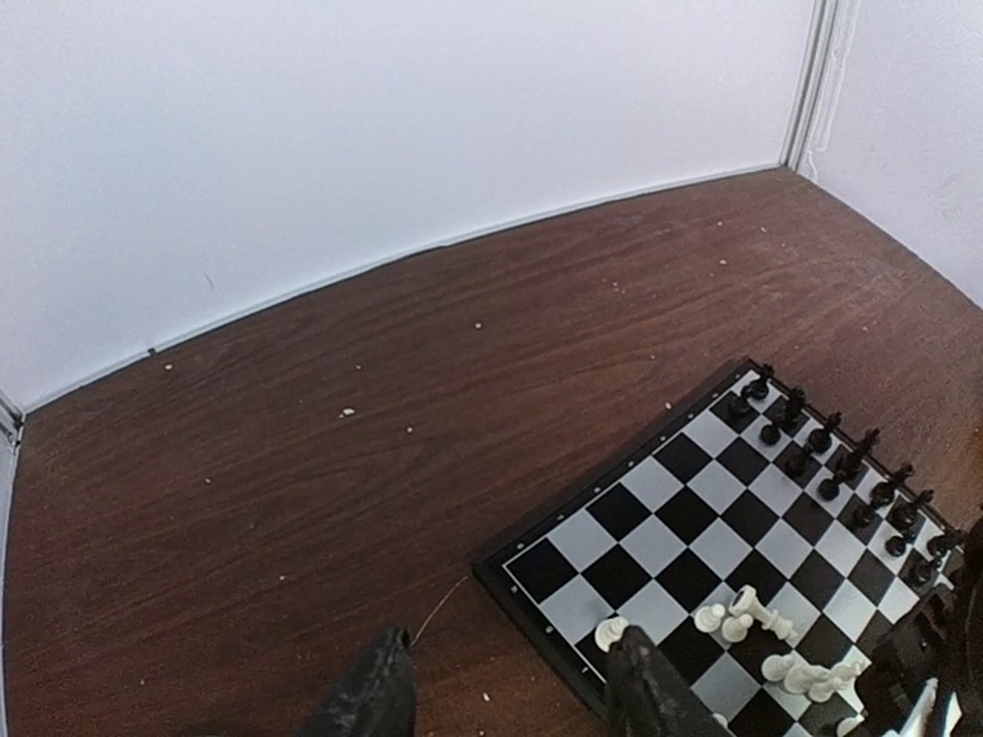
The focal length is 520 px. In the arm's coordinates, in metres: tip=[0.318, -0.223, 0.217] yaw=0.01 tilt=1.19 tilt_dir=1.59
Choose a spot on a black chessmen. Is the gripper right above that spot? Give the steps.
Black chessmen: pixel (820, 438)
Where the gripper would land: (515, 735)
Offset right in the picture ≈ 0.229 m
Offset up in the picture ≈ 0.178 m
Picture right, in the arm's axes = (cos(yaw), sin(yaw)) = (cos(0.01), sin(0.01)) = (1.000, 0.010)
Picture up, in the arm's axes = (-sin(yaw), cos(yaw)) = (-0.010, 1.000)
Move = offset right × picture right + offset up × picture up = 0.229 × (1.000, 0.010) + 0.178 × (-0.010, 1.000) = (0.227, 0.180) m
Goal = tip + move = (0.318, -0.223) + (0.227, 0.180) = (0.545, -0.043) m
Distance to move = √(0.227² + 0.180²) = 0.290 m
Lined up (within 0.02 m)? 0.290 ≥ 0.02, so no
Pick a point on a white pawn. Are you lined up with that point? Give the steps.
White pawn: pixel (708, 618)
Where the gripper would land: (515, 735)
Offset right in the picture ≈ 0.112 m
Offset up in the picture ≈ 0.059 m
Picture right, in the arm's axes = (cos(yaw), sin(yaw)) = (cos(0.01), sin(0.01)) = (1.000, 0.010)
Picture up, in the arm's axes = (-sin(yaw), cos(yaw)) = (-0.010, 1.000)
Move = offset right × picture right + offset up × picture up = 0.112 × (1.000, 0.010) + 0.059 × (-0.010, 1.000) = (0.111, 0.060) m
Goal = tip + move = (0.318, -0.223) + (0.111, 0.060) = (0.429, -0.163) m
Distance to move = √(0.111² + 0.060²) = 0.126 m
Lined up (within 0.02 m)? 0.126 ≥ 0.02, so no
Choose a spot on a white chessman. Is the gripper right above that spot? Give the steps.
White chessman: pixel (745, 602)
Where the gripper would land: (515, 735)
Offset right in the picture ≈ 0.132 m
Offset up in the picture ≈ 0.061 m
Picture right, in the arm's axes = (cos(yaw), sin(yaw)) = (cos(0.01), sin(0.01)) = (1.000, 0.010)
Picture up, in the arm's axes = (-sin(yaw), cos(yaw)) = (-0.010, 1.000)
Move = offset right × picture right + offset up × picture up = 0.132 × (1.000, 0.010) + 0.061 × (-0.010, 1.000) = (0.131, 0.062) m
Goal = tip + move = (0.318, -0.223) + (0.131, 0.062) = (0.449, -0.161) m
Distance to move = √(0.131² + 0.062²) = 0.145 m
Lined up (within 0.02 m)? 0.145 ≥ 0.02, so no
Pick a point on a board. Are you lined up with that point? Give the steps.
Board: pixel (698, 515)
Where the gripper would land: (515, 735)
Offset right in the picture ≈ 0.118 m
Offset up in the picture ≈ 0.129 m
Picture right, in the arm's axes = (cos(yaw), sin(yaw)) = (cos(0.01), sin(0.01)) = (1.000, 0.010)
Picture up, in the arm's axes = (-sin(yaw), cos(yaw)) = (-0.010, 1.000)
Move = offset right × picture right + offset up × picture up = 0.118 × (1.000, 0.010) + 0.129 × (-0.010, 1.000) = (0.117, 0.130) m
Goal = tip + move = (0.318, -0.223) + (0.117, 0.130) = (0.435, -0.093) m
Distance to move = √(0.117² + 0.130²) = 0.175 m
Lined up (within 0.02 m)? 0.175 ≥ 0.02, so no
